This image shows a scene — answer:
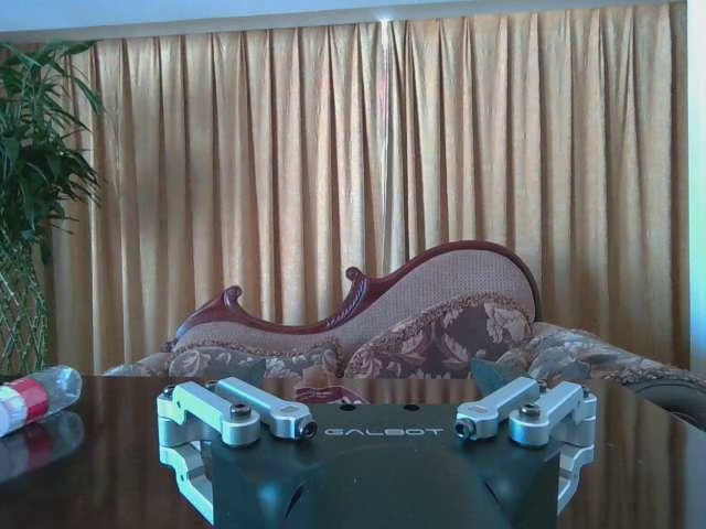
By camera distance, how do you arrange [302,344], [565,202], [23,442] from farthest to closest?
[565,202]
[302,344]
[23,442]

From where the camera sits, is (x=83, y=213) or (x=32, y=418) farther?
(x=83, y=213)

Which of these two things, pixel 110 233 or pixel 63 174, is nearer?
pixel 63 174

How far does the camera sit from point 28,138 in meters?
1.889

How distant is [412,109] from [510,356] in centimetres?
160.9

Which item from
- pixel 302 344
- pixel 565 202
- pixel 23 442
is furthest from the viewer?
pixel 565 202

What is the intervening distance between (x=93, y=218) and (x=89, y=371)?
0.922 metres

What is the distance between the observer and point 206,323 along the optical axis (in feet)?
6.494

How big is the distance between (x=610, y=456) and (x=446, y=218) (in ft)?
6.887

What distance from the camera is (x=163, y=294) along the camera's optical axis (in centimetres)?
260.3

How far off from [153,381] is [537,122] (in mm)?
2390

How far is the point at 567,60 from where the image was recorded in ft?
7.854

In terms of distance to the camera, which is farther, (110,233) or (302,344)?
(110,233)

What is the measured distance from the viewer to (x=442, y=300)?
1818mm

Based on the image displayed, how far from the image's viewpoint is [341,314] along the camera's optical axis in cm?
196.3

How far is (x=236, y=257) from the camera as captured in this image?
2.536 metres

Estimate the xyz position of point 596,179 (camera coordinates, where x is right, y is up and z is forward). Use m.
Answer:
(1.378, 0.492, 2.384)

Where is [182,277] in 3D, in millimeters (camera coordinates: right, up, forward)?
(-997, -59, 2591)

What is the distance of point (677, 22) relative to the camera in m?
2.313

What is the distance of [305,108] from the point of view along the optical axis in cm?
248.8

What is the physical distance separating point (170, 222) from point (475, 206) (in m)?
1.796

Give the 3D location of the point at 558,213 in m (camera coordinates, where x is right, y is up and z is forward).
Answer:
(1.177, 0.303, 2.405)

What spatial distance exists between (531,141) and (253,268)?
1743mm
